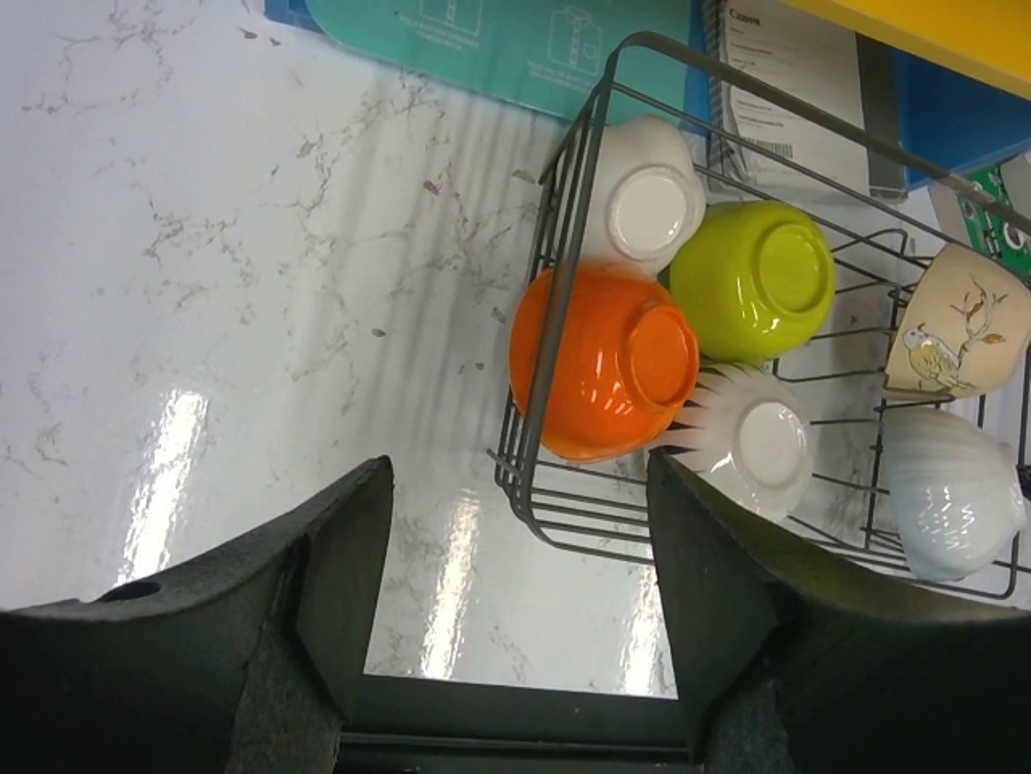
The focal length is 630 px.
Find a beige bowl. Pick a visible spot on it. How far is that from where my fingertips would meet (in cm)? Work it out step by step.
Where the fingertips would meet: pixel (517, 468), depth: about 14.9 cm
Beige bowl: pixel (964, 331), depth: about 39.4 cm
Ahead = object depth - fingertip depth = 39.4 - 14.9 = 24.5 cm
Right of the fingertips: about 27.9 cm
Down from the fingertips: about -5.5 cm
Total distance = sqrt(ahead^2 + right^2 + down^2) = sqrt(24.5^2 + 27.9^2 + (-5.5)^2) = 37.5 cm
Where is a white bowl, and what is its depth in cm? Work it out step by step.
Pixel: (957, 500)
Opposite edges: (932, 408), (975, 572)
Span in the image = sqrt((975 - 932)^2 + (572 - 408)^2) = 170 px
Actual span: about 10.5 cm
Distance from the camera = focal length * actual span / span in the image = 630 * 10.5 / 170 = 38.9 cm
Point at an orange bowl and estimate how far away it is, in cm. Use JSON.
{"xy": [629, 355], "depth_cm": 30.7}
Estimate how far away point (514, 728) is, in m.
0.382
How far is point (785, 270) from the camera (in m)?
0.382
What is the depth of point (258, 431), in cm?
33.4
